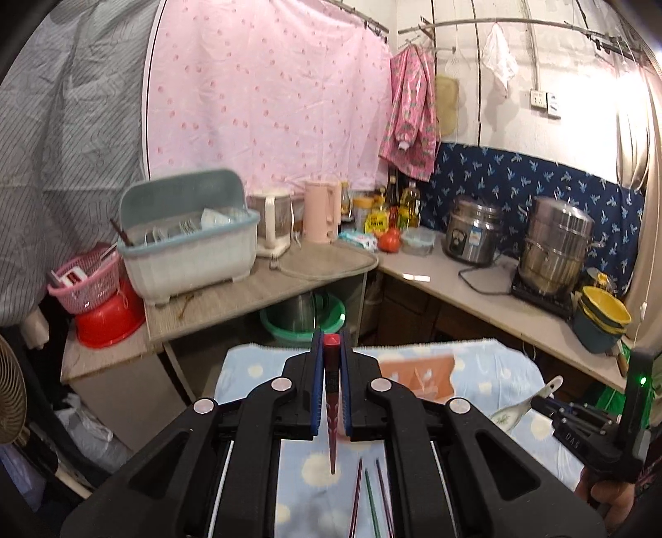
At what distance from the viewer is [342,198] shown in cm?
121.7

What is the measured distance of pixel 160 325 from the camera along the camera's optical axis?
50.6 centimetres

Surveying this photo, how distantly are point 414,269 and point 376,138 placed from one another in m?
0.763

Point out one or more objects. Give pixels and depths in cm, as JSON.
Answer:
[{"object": "dish rack", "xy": [185, 239], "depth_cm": 54.0}, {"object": "red chopstick", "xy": [332, 397], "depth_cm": 11.4}, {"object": "blue spotted cloth", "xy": [476, 373], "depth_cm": 47.2}]

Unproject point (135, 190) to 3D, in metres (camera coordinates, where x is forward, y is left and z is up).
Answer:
(0.514, 0.531, 0.213)

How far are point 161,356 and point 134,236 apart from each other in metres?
0.358

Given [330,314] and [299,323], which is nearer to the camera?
[299,323]

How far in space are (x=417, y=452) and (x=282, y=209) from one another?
2.956 ft

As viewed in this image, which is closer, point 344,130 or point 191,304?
point 191,304

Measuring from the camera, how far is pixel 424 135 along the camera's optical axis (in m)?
1.124

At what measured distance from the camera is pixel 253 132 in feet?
2.613

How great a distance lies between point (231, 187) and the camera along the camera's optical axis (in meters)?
0.740

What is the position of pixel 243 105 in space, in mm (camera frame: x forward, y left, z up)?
(721, 307, 571)

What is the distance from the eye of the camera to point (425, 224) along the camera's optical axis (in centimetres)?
145.5

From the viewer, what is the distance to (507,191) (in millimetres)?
972

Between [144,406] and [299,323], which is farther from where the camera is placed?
[299,323]

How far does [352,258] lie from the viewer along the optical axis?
92.6 centimetres

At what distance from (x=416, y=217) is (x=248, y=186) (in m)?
0.804
